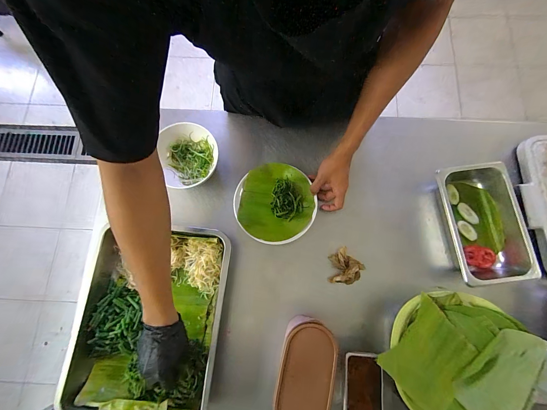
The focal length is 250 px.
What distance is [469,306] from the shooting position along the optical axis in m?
0.468

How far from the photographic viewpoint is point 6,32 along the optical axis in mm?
1731

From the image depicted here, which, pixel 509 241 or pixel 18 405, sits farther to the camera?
pixel 18 405

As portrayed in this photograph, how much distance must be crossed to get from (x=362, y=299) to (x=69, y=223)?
1.682 m

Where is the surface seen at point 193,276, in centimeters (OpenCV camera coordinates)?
(-18.3, 16.3, 57.4)

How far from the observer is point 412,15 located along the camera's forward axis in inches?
16.38

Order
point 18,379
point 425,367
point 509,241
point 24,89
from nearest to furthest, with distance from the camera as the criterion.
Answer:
point 425,367 → point 509,241 → point 18,379 → point 24,89

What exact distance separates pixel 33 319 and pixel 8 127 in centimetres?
119.9

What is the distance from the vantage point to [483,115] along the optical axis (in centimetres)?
178.6

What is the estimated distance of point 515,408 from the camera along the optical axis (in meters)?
0.419

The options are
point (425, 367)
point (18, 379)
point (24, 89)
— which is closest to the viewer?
point (425, 367)

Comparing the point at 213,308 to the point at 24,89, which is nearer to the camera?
the point at 213,308

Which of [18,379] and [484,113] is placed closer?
[18,379]

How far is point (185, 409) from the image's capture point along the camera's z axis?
48.5cm

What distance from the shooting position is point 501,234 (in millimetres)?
573

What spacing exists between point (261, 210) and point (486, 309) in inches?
19.05

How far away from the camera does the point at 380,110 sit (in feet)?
1.594

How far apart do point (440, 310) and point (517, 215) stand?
0.966 ft

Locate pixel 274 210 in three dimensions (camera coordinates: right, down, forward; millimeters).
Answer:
(2, 14, 609)

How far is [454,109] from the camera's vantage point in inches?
59.36

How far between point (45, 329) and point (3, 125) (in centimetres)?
130.9

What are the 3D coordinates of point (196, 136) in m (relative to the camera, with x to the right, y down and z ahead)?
(-0.193, -0.172, 0.631)

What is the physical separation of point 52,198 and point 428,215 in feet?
6.248
